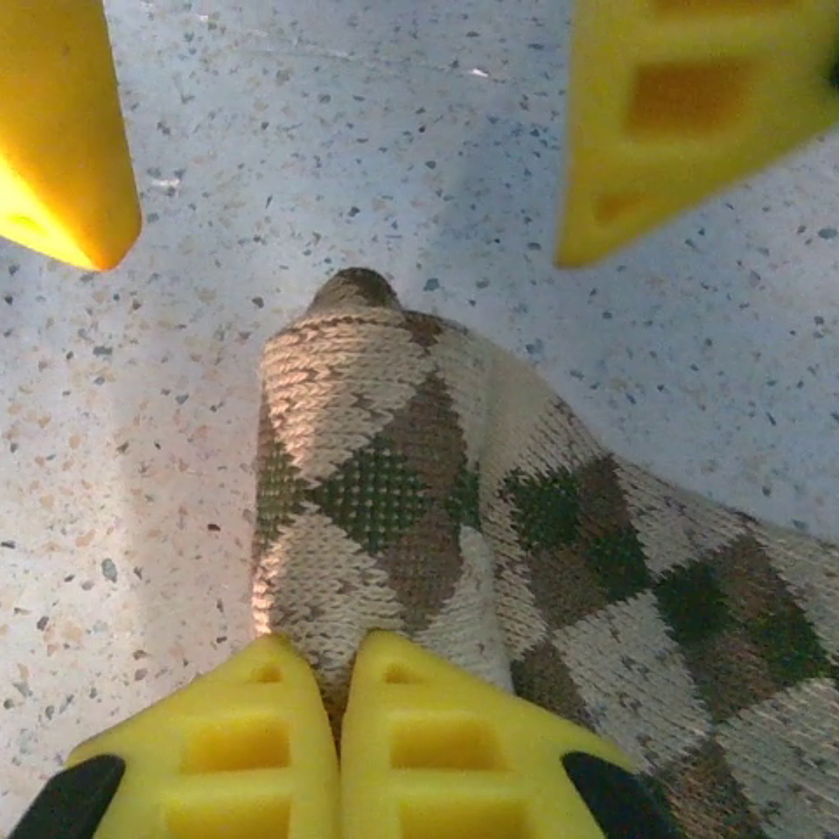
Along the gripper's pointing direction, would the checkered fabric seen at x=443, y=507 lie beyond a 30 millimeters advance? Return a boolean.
false
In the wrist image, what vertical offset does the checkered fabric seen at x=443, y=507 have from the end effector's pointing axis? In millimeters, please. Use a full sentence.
The vertical component of the checkered fabric seen at x=443, y=507's offset from the gripper axis, in the wrist image, is 19 millimeters up.
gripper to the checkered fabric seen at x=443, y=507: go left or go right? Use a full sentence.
The checkered fabric seen at x=443, y=507 lies to the gripper's right.
